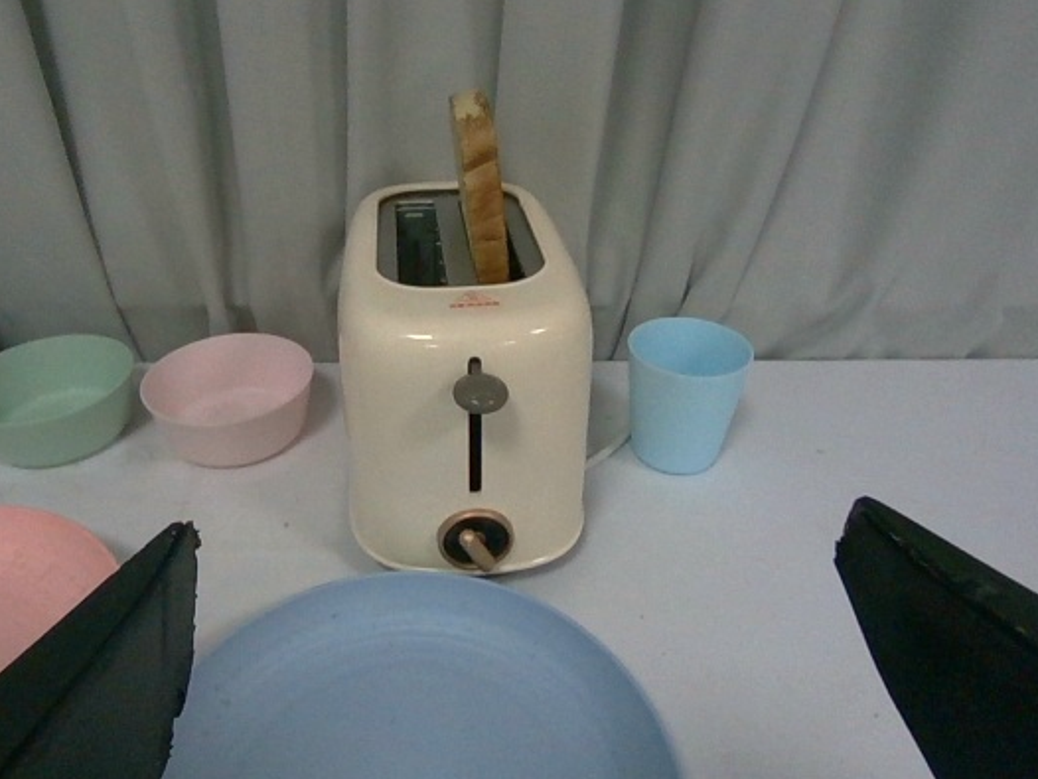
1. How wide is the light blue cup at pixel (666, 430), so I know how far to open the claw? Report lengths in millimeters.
65
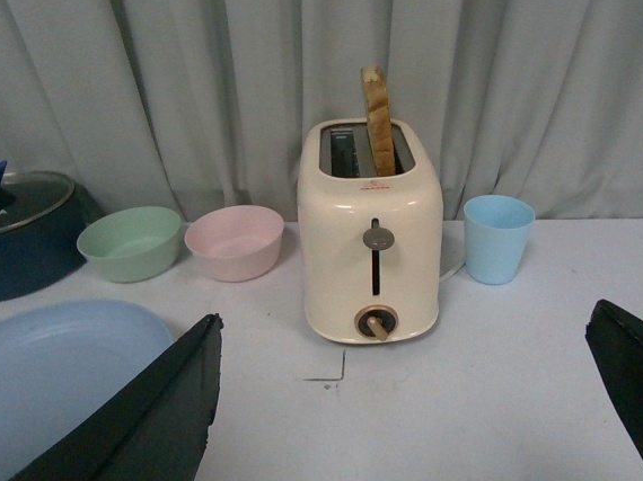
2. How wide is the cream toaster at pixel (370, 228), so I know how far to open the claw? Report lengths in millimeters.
120
